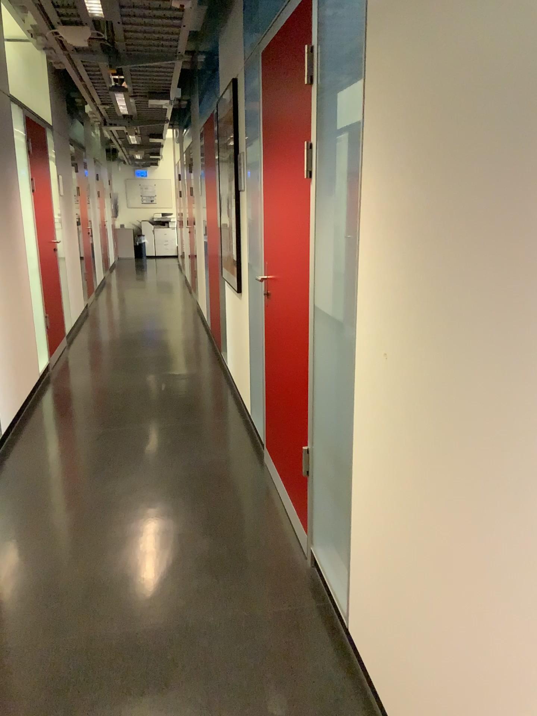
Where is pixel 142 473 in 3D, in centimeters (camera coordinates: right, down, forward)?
(-68, 67, 324)

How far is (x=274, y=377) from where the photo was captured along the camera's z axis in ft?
9.65

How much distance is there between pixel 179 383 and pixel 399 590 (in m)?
3.59

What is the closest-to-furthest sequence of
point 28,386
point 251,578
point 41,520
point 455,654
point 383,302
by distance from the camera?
point 455,654 → point 383,302 → point 251,578 → point 41,520 → point 28,386

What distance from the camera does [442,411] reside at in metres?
1.19

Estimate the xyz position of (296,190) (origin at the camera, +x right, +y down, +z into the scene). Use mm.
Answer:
(122, -672, 2502)

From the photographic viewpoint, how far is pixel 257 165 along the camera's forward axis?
297 centimetres

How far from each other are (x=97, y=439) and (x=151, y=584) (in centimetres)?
157

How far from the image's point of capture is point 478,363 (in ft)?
3.42

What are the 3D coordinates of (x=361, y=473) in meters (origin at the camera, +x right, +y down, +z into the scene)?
(0.27, 0.35, 1.72)

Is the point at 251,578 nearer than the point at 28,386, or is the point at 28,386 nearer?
the point at 251,578

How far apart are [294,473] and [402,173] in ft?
5.62

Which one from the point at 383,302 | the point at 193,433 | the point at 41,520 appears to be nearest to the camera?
the point at 383,302

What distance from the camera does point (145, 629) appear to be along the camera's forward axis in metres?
2.05

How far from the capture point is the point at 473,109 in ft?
3.35

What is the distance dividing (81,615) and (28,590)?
0.28 meters

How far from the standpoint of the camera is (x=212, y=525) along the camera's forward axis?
8.87ft

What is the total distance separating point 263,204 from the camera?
2842 millimetres

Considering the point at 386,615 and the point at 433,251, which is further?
the point at 386,615

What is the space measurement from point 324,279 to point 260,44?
136cm

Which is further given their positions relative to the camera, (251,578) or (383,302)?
(251,578)

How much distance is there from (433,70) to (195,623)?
185cm

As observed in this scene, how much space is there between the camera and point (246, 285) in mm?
3596
